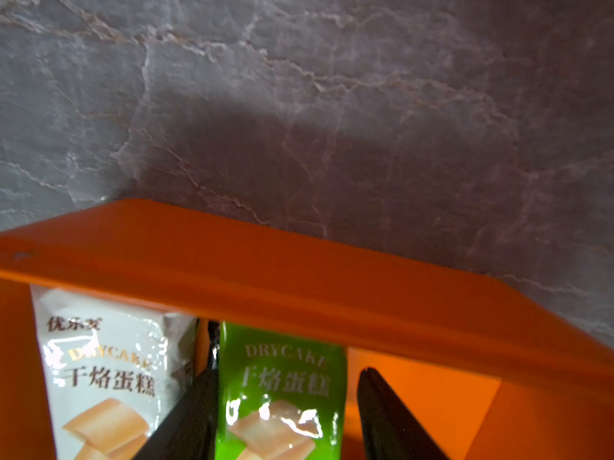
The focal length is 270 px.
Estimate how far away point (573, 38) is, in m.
0.091
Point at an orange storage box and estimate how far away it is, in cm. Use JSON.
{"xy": [530, 402], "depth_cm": 10.5}
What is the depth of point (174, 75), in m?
0.097
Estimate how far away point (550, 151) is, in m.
0.100
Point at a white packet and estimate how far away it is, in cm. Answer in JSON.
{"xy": [115, 351], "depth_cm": 8.7}
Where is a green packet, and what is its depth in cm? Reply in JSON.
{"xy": [280, 374], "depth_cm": 8.6}
